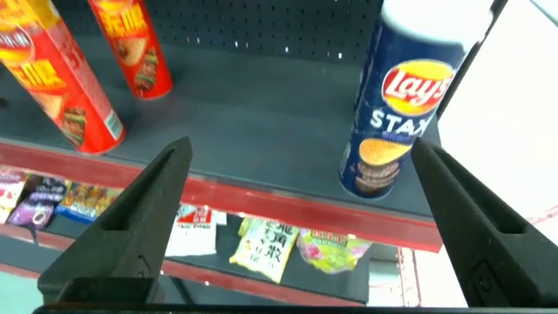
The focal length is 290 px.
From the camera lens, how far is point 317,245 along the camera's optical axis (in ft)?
2.11

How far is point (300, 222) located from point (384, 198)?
4.05 inches

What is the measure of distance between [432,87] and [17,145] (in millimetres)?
516

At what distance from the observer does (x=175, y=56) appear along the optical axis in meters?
0.55

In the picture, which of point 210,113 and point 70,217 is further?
point 70,217

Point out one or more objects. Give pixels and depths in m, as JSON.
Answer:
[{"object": "red cans", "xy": [60, 78], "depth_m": 0.301}, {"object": "blue can", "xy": [410, 96], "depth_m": 0.213}]

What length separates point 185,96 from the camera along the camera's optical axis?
471 millimetres

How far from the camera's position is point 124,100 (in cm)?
46.6

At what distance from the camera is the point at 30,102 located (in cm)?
47.1

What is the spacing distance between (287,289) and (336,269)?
0.12 m

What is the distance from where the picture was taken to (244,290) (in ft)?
2.31

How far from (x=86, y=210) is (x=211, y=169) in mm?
603

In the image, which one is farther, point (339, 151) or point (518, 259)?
point (339, 151)

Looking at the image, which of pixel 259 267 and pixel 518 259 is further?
pixel 259 267

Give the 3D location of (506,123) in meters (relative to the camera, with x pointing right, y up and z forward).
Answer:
(0.524, 0.077, 0.666)

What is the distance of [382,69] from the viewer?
211mm

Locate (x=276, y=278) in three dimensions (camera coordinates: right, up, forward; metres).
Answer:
(-0.003, -0.285, 0.677)

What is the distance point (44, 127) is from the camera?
0.43 meters
